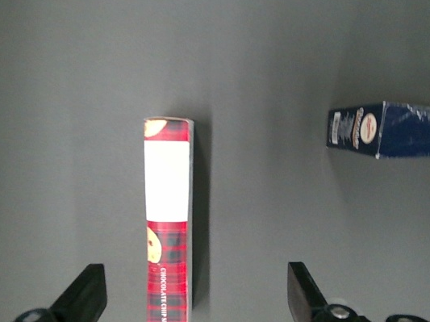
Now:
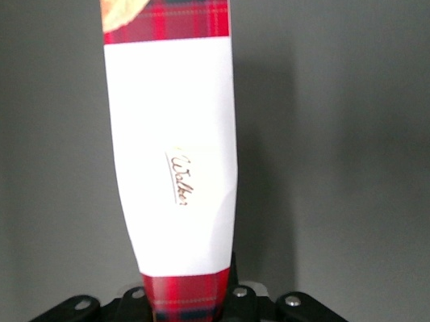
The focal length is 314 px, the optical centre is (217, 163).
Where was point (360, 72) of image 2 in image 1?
[214, 117]
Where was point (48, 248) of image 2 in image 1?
[6, 226]
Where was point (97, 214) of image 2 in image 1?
[46, 201]
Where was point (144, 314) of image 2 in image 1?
on the gripper
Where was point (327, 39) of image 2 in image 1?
[195, 96]
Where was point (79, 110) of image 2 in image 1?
[34, 130]
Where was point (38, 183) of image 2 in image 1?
[0, 180]
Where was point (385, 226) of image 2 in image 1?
[230, 207]
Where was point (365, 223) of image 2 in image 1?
[219, 206]
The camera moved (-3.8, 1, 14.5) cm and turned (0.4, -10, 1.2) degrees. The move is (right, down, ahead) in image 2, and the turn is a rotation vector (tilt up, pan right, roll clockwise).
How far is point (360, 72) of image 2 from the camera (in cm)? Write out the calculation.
In image 1: (214, 117)
Lens distortion: small
With the camera's turn undone = (214, 117) rotated by (-0.4, 10, -1.2) degrees = (268, 118)
Shift in x = 268 − 360 = -92 px
Pixels from centre = 268 − 217 = 51 px
Depth = (focal length × move right − pixels from centre × move ahead) ÷ shift = (314 × (-3.8) − 51 × 14.5) ÷ (-92) = (-1193.2 − 739.5) ÷ (-92) = -1932.7 ÷ (-92) = 21.0 cm
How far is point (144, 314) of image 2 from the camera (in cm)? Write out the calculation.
In image 1: it moves with the camera, so can't triangulate
Depth ≈ 10.4 cm
